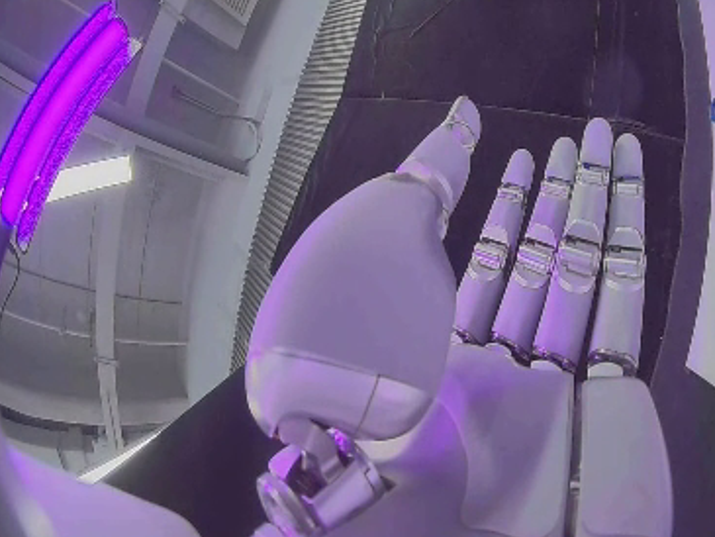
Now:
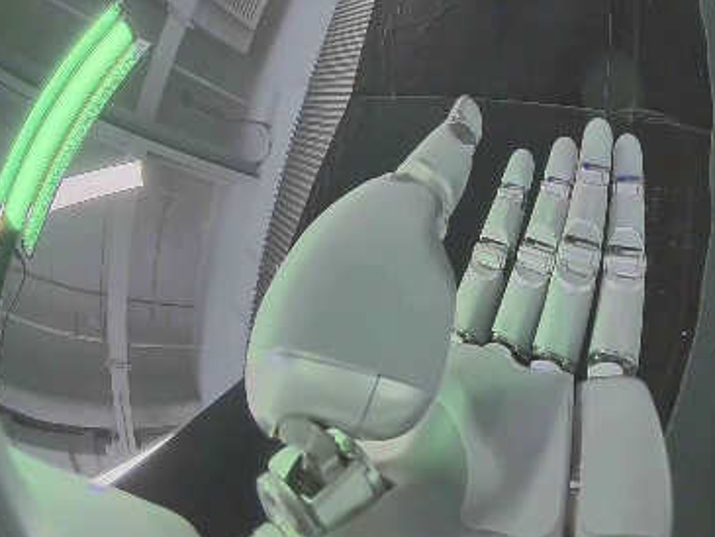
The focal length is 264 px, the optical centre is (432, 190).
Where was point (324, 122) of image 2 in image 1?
[314, 122]
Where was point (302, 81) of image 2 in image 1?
[293, 79]
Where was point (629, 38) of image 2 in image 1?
[616, 49]
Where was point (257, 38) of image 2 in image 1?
[248, 34]
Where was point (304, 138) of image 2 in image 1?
[293, 136]
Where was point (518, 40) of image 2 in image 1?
[506, 47]
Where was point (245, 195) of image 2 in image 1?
[234, 192]
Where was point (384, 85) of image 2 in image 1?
[374, 87]
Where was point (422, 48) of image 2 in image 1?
[412, 51]
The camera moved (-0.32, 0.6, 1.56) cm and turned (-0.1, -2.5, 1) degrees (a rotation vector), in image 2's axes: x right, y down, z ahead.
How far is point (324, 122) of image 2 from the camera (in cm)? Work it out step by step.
Match in image 1: (314, 122)
Lens distortion: too large to triangulate
Estimated depth ≈ 128.8 cm
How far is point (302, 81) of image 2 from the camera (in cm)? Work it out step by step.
Match in image 1: (293, 79)
Lens distortion: too large to triangulate
Estimated depth ≈ 155.8 cm
